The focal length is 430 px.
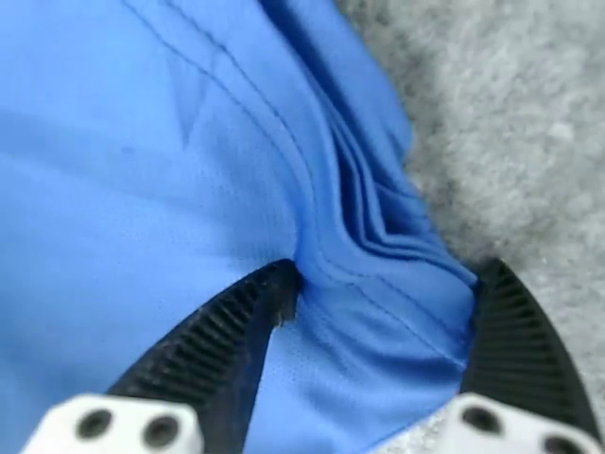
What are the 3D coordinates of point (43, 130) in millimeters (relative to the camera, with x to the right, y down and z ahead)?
(-64, -23, 109)

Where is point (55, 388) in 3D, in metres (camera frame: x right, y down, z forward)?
(-0.091, 0.063, 0.162)

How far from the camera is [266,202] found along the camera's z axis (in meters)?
0.111

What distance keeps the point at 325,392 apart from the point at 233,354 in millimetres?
55

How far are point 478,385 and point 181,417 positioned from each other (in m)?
0.054

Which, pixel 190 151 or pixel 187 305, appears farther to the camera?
pixel 187 305

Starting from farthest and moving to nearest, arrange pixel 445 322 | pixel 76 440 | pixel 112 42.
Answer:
pixel 445 322 > pixel 112 42 > pixel 76 440

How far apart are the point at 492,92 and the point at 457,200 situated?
0.026 metres

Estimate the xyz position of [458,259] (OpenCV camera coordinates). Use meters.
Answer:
(0.041, 0.010, 0.111)

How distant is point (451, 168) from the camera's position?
100 mm

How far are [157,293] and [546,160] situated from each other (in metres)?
0.111

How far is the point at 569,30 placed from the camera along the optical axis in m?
0.084

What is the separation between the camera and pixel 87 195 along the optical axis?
0.118m

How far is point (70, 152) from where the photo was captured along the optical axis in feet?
0.366

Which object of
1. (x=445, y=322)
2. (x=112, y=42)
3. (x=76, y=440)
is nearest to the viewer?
(x=76, y=440)

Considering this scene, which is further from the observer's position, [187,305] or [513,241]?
[187,305]

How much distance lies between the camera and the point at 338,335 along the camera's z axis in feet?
0.410

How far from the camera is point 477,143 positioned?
0.317 ft

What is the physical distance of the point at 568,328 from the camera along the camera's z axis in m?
0.119

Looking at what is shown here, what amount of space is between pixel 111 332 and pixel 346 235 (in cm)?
9.1

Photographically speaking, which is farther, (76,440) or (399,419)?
(399,419)

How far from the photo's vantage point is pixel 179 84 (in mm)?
98

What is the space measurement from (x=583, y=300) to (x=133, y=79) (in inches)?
4.96
